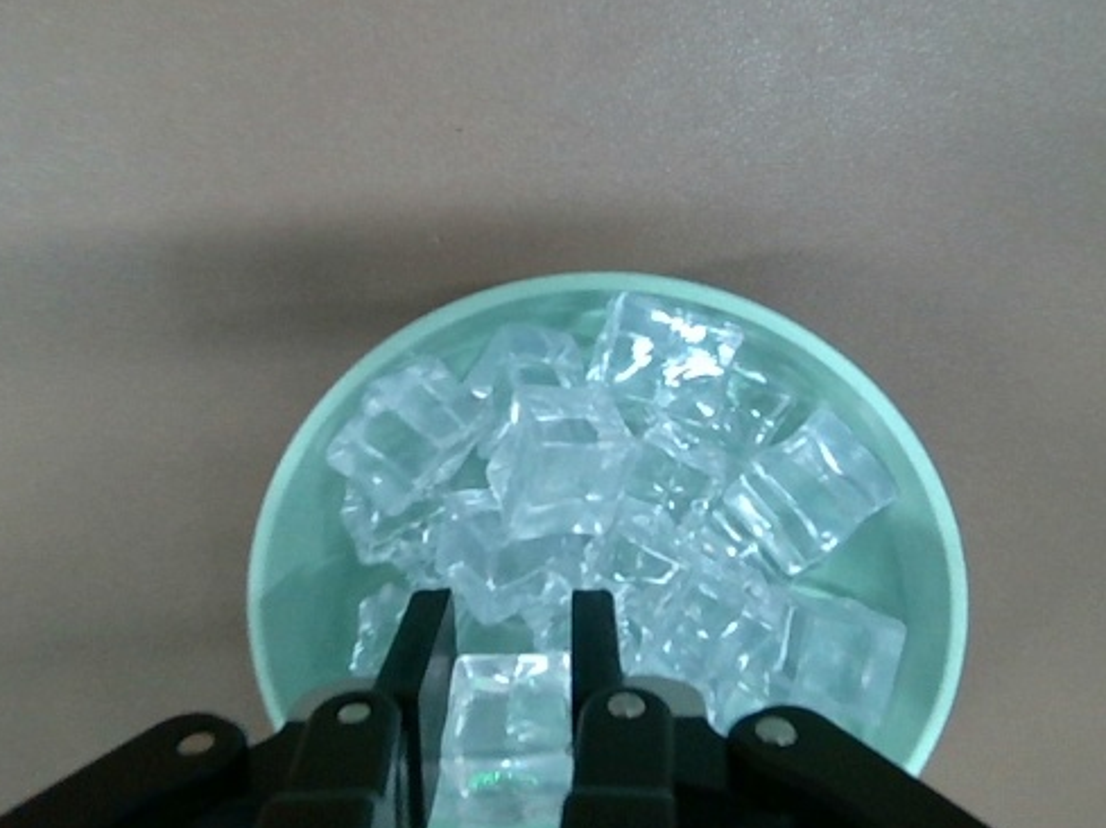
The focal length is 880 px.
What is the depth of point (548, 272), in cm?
20.6
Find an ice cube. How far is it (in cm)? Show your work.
Position in the image: (566, 451)
Endpoints: (558, 391), (563, 533)
Span in pixels = √((563 - 558)² + (533 - 391)²) = 142 px
True span ≈ 2.8 cm
Distance = focal length × true span / span in pixels = 880 × 2.8 / 142 = 17.4 cm
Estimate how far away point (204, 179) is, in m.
0.205
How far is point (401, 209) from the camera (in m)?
0.204
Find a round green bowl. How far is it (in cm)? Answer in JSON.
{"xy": [903, 564], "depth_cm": 16.9}
